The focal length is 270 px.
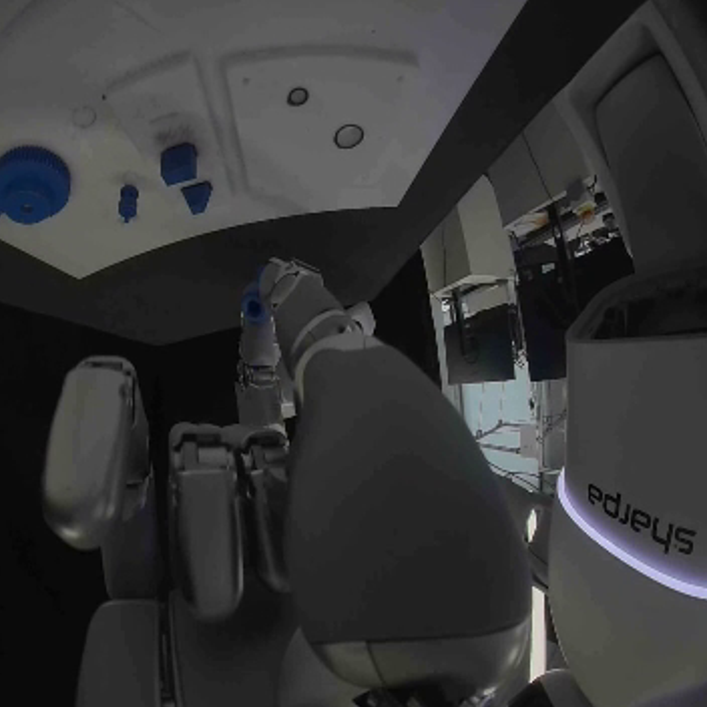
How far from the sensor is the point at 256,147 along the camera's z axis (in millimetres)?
165

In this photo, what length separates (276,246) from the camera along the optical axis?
1.061 ft

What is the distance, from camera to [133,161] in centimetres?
13.0

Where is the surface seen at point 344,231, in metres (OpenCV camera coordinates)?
(-0.009, -0.124, 0.337)

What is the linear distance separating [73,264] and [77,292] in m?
0.074

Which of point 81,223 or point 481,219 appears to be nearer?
point 81,223

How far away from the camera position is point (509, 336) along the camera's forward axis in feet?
4.621

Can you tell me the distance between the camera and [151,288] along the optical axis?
30.4 cm

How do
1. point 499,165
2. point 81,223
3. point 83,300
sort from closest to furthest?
point 81,223 < point 83,300 < point 499,165

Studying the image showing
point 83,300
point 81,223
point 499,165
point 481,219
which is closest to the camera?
point 81,223

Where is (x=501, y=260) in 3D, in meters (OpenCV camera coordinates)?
(0.856, -0.442, 1.441)

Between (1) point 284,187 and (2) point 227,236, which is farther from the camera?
(2) point 227,236

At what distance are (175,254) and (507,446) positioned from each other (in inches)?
122.69

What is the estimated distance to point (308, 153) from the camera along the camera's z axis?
188 mm

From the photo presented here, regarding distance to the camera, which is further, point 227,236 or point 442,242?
point 442,242

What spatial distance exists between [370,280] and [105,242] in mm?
450

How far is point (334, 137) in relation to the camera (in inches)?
7.00

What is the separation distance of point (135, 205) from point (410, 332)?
4.578ft

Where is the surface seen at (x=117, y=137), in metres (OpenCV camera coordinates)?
(-0.138, -0.117, 0.108)

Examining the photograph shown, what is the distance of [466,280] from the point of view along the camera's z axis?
1456 mm

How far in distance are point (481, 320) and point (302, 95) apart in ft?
5.411

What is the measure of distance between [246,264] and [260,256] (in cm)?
2.5

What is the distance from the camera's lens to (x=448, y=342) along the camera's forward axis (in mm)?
1802
